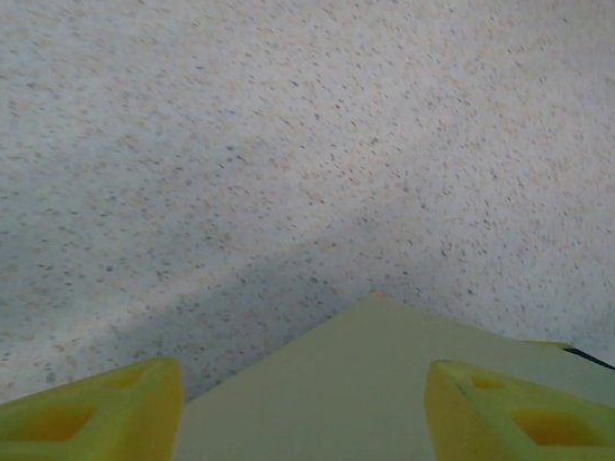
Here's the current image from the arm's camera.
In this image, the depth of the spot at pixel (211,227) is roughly 27 cm.
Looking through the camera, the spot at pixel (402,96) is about 35 cm away.
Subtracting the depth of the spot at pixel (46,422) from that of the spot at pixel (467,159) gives 28 cm.
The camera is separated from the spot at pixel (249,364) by 25 cm.
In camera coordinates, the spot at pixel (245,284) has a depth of 26 cm.
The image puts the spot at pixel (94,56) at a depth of 29 cm.
